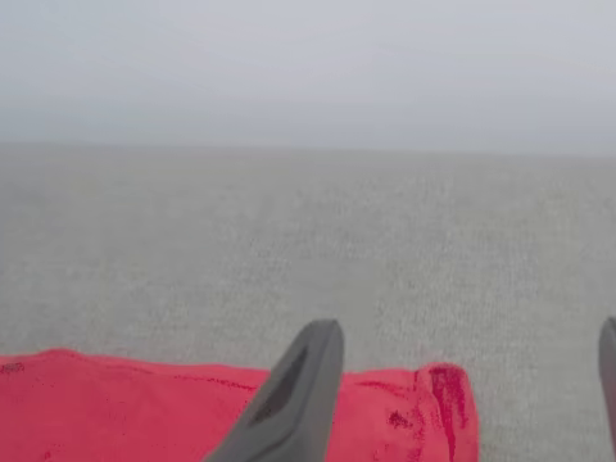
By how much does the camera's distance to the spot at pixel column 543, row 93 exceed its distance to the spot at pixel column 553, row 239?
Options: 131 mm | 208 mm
208 mm
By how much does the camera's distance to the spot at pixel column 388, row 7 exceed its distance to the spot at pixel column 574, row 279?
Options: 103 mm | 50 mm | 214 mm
214 mm
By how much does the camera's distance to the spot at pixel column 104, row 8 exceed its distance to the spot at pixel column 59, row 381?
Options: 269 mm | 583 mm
269 mm
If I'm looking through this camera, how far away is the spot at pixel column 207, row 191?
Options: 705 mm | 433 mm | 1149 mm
433 mm
